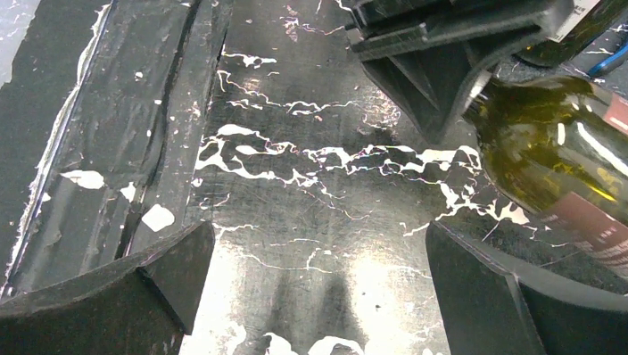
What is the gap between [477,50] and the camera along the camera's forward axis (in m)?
0.165

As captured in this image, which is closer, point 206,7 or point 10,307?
point 10,307

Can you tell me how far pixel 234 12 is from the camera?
1.088 ft

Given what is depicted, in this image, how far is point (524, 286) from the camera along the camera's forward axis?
8.0cm

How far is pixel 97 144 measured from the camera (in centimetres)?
29.1

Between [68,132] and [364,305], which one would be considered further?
[68,132]

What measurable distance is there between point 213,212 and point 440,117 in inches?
6.50

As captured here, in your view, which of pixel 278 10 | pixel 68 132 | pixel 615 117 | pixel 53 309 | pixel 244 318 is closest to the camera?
pixel 53 309

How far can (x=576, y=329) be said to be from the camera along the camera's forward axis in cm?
6.1

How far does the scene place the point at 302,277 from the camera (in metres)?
0.264

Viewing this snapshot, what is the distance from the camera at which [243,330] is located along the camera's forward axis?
0.827 ft

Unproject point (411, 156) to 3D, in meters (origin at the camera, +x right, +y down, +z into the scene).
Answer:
(0.075, -0.016, 0.297)

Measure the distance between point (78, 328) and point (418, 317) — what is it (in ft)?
0.760

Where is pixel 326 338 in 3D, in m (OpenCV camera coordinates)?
(0.009, 0.106, 0.252)

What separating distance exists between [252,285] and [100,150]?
5.98 inches

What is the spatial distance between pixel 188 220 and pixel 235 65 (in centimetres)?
13.1

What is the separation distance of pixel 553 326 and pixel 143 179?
0.911 ft

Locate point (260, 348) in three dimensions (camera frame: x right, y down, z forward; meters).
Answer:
(-0.034, 0.110, 0.249)

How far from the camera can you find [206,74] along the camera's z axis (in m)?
0.316

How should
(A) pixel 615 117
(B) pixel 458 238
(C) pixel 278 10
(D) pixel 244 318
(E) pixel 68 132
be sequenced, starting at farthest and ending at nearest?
1. (C) pixel 278 10
2. (E) pixel 68 132
3. (D) pixel 244 318
4. (A) pixel 615 117
5. (B) pixel 458 238

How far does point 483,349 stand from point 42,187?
29.9cm

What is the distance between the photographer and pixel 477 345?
0.329 feet

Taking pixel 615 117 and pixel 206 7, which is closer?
pixel 615 117
